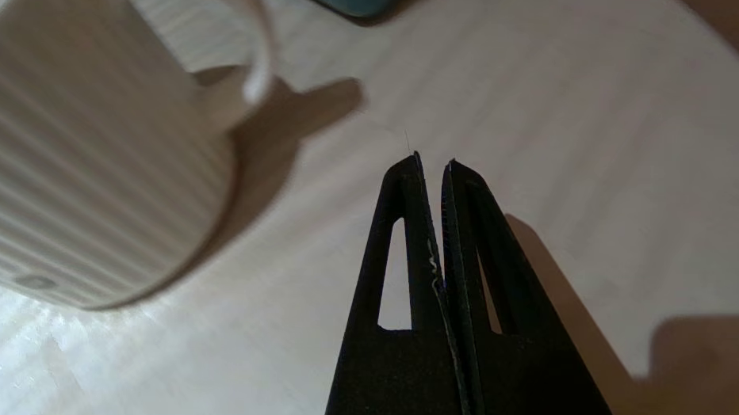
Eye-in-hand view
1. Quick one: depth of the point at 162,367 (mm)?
165 millimetres.
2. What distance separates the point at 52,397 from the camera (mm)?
170 millimetres.
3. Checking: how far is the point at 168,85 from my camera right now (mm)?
147 millimetres.
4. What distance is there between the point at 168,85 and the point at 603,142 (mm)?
136 millimetres.
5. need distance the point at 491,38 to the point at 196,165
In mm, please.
120 millimetres.
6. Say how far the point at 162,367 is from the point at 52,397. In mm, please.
38 millimetres.
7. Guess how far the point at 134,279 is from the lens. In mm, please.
167 millimetres.
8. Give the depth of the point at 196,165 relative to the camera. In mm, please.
159 millimetres.
